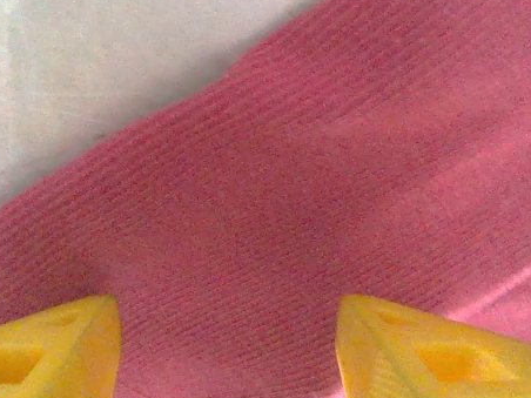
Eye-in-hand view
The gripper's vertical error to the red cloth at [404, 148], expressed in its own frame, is 1.2 inches up.
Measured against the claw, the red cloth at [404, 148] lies right.
